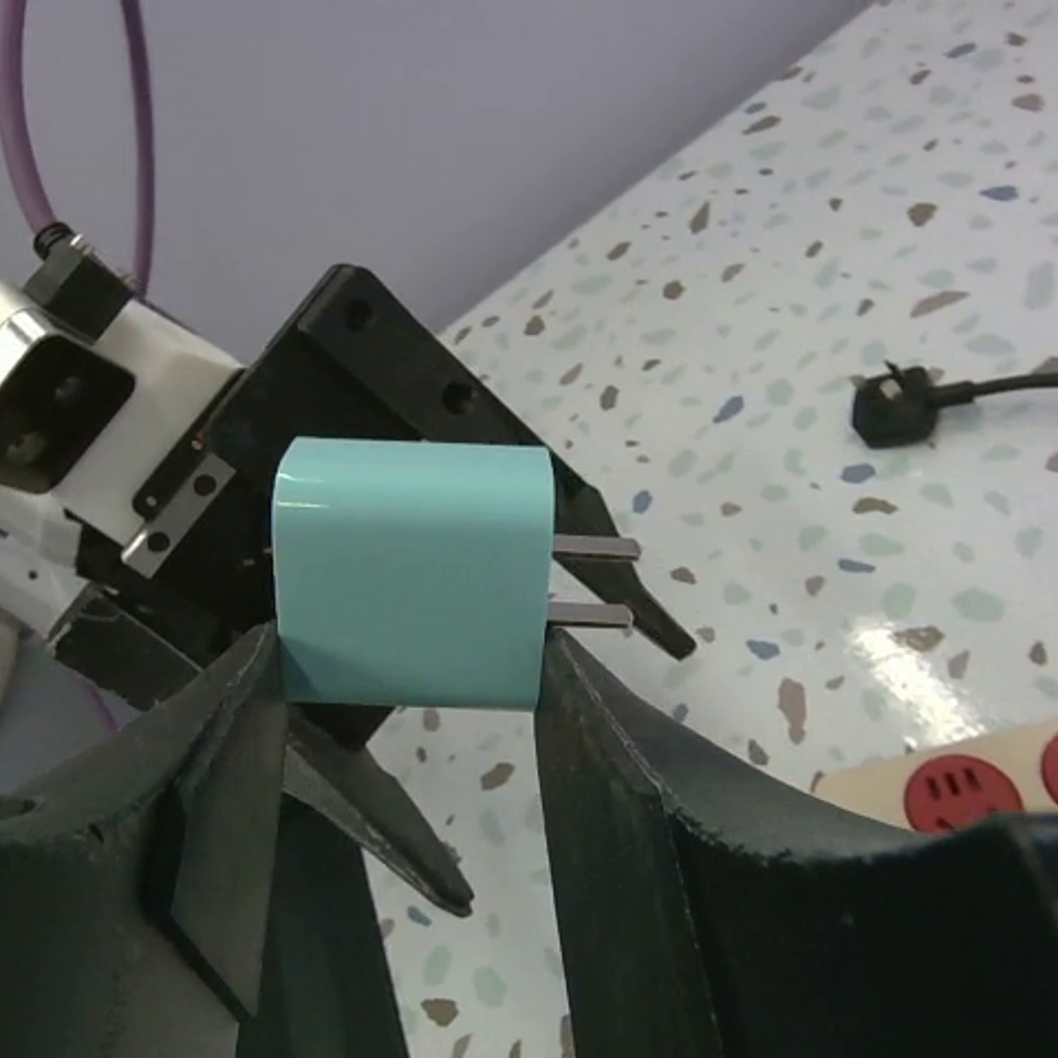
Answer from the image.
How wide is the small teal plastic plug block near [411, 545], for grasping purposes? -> Roughly 4.0 centimeters.
